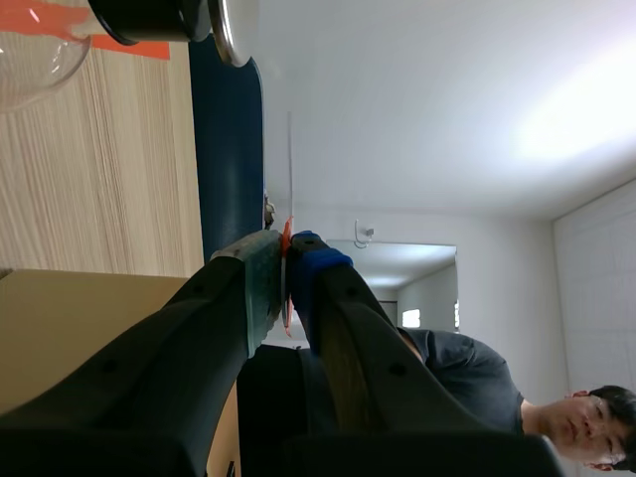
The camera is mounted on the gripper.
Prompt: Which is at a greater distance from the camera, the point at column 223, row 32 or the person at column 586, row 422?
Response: The person at column 586, row 422

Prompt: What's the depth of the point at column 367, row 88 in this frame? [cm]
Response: 146.9 centimetres

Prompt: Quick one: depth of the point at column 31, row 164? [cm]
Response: 22.9 centimetres

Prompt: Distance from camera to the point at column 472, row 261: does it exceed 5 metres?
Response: No

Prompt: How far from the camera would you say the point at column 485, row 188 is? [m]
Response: 2.264 metres

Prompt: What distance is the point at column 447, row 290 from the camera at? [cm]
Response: 273.6 centimetres

